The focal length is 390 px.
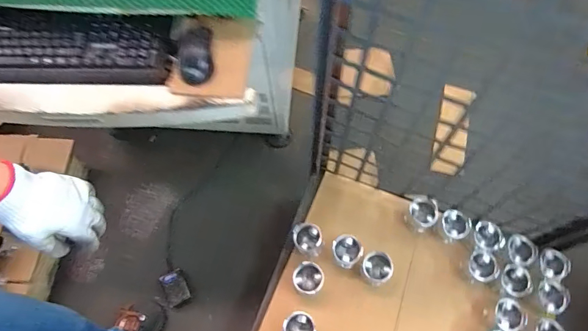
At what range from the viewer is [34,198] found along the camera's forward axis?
1.590ft

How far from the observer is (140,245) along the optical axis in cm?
132.0

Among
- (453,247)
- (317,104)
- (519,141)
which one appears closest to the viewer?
(519,141)

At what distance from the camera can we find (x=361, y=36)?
2.133 feet

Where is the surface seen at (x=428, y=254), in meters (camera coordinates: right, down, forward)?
(0.379, 0.252, 1.062)

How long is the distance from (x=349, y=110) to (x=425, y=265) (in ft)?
1.680

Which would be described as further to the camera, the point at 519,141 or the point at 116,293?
the point at 116,293

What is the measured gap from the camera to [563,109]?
595 mm

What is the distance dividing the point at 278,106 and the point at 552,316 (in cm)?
98.4

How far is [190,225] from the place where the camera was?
4.466 ft

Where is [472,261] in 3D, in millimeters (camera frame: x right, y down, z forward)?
(478, 255, 999)

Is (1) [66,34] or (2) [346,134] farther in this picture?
(2) [346,134]

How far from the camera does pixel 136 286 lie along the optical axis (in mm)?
1242

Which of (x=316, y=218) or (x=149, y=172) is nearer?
(x=316, y=218)

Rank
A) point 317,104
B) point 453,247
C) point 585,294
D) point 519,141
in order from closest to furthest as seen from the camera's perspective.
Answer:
point 519,141 → point 317,104 → point 453,247 → point 585,294

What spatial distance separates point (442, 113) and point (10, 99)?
77.4 cm

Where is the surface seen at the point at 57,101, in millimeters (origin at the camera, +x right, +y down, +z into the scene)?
(-416, -112, 707)

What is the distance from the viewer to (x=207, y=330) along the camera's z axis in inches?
45.93

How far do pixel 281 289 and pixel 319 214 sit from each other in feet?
0.765

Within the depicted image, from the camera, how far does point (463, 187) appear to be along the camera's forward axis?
928 mm

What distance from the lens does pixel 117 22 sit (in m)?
0.753

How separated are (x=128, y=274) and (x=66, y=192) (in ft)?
2.765

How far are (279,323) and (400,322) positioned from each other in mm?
315
